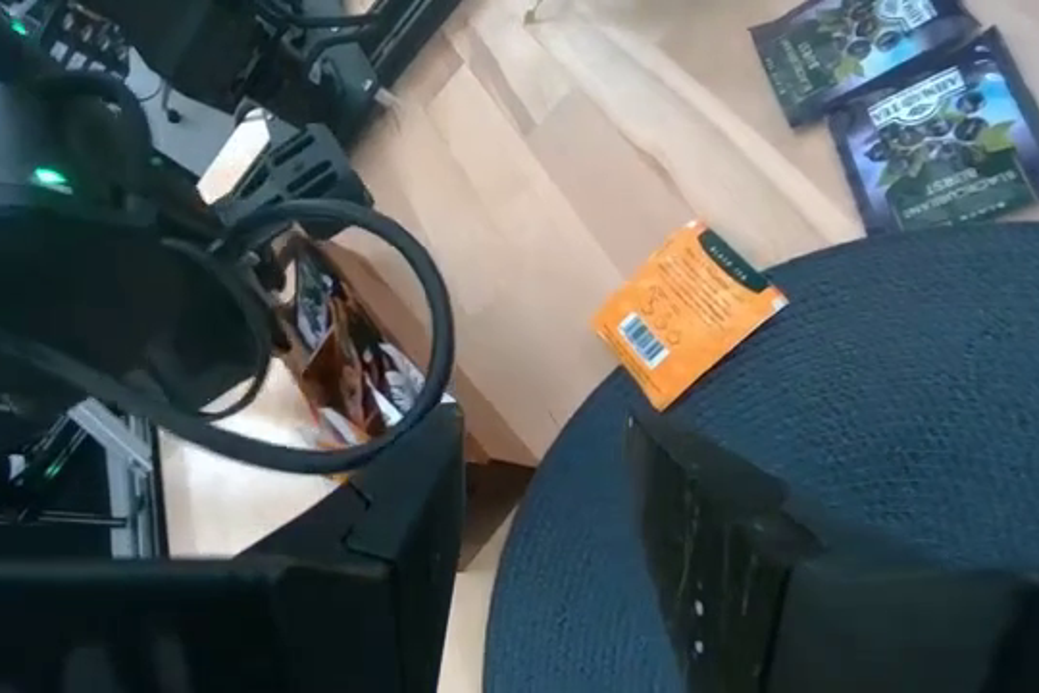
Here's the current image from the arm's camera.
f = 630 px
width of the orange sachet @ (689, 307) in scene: 7.4 cm
